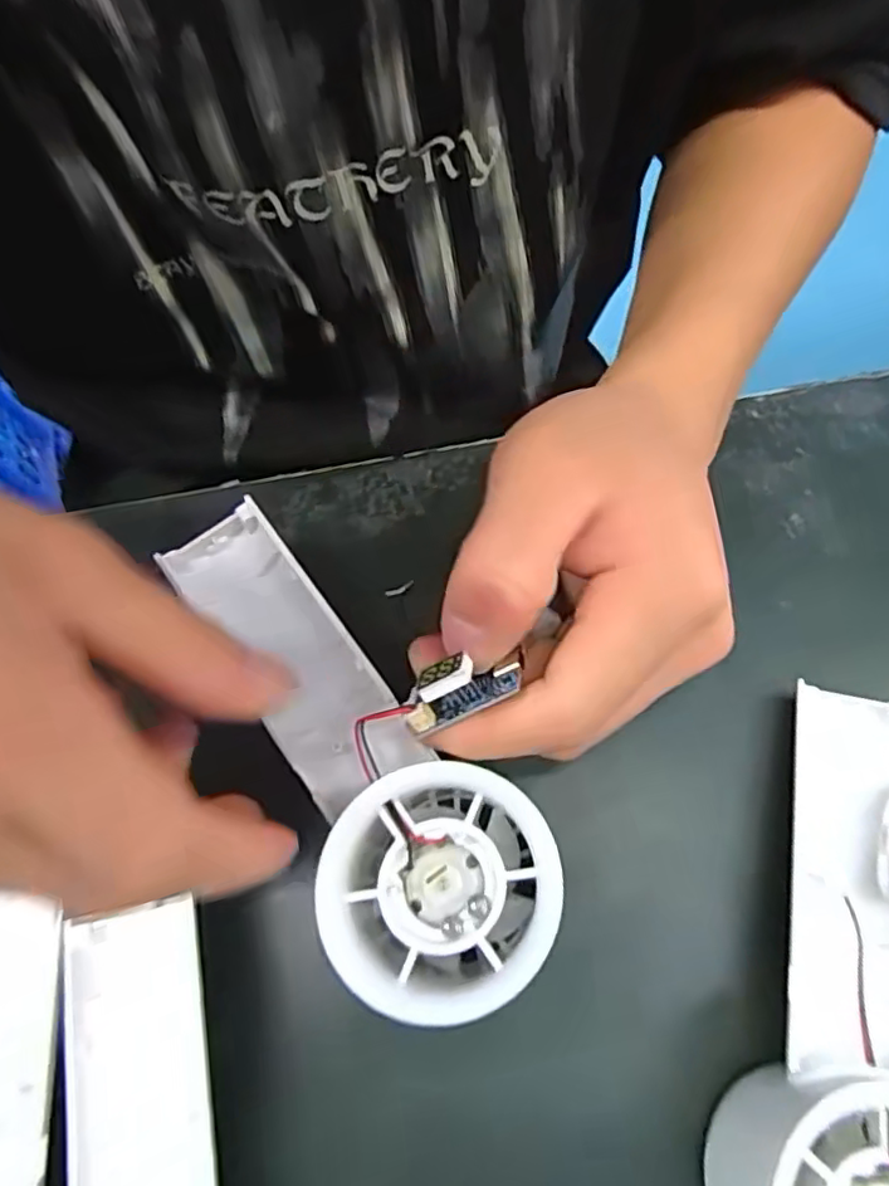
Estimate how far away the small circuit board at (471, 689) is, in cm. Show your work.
Edge pixels: (405, 711), (523, 659)
Real span ≈ 3.0 cm
Span in pixels = √((523 - 405)² + (711 - 659)²) = 129 px
Focal length ≈ 730 px
Depth = focal length × real span / span in pixels = 730 × 3.0 / 129 = 17.0 cm
